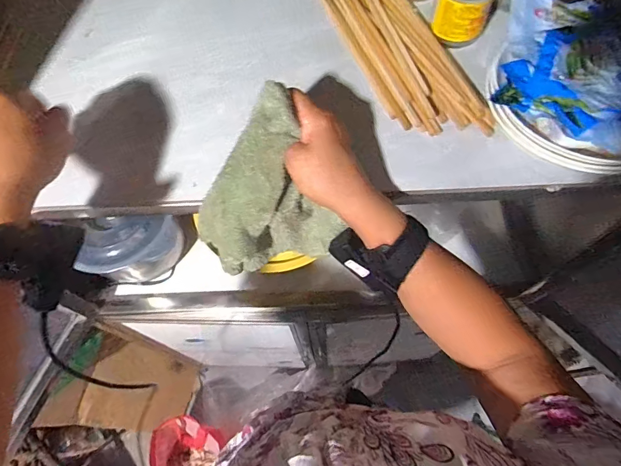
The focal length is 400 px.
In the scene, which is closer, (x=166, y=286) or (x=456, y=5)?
(x=456, y=5)

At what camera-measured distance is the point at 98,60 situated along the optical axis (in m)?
0.488

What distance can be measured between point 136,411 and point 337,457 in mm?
1245

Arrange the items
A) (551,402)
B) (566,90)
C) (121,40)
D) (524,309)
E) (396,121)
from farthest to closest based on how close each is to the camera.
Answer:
(524,309), (121,40), (396,121), (566,90), (551,402)

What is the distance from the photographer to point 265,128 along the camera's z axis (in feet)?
1.139

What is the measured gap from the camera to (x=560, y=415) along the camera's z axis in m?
0.296

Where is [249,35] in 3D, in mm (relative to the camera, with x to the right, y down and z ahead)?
(-77, -248, 503)

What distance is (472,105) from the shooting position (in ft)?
1.381

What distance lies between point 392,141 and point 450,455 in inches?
11.31

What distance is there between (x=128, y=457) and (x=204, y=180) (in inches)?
52.35

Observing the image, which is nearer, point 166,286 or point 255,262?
point 255,262

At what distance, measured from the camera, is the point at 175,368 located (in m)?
1.377

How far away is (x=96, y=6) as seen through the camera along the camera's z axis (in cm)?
54.4

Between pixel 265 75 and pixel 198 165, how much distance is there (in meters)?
0.146

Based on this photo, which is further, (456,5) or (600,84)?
(456,5)

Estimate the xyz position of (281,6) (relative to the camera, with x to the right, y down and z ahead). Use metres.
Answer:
(-0.038, -0.295, 0.524)

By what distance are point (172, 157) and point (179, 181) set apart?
3.2 cm

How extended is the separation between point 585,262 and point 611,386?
20.7 centimetres

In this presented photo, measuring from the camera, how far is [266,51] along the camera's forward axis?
0.491m

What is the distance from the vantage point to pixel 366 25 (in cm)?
48.8

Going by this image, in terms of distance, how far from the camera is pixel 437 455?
0.935 ft

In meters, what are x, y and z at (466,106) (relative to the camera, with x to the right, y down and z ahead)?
(0.165, -0.133, 0.424)

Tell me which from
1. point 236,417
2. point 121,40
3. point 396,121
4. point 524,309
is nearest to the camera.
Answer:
point 396,121
